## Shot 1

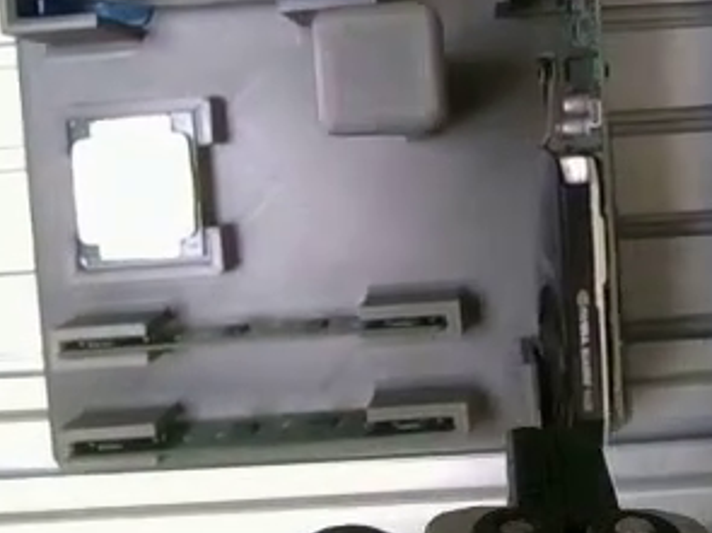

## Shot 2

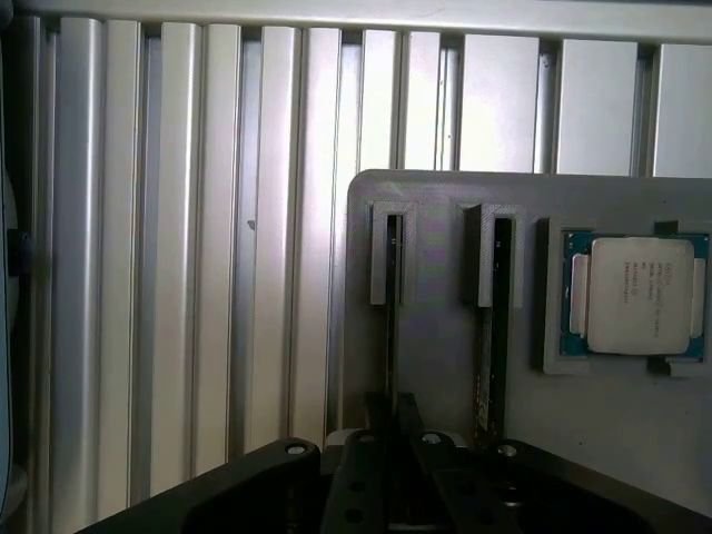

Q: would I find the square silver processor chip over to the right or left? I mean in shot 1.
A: Left.
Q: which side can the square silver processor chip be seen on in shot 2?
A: Right.
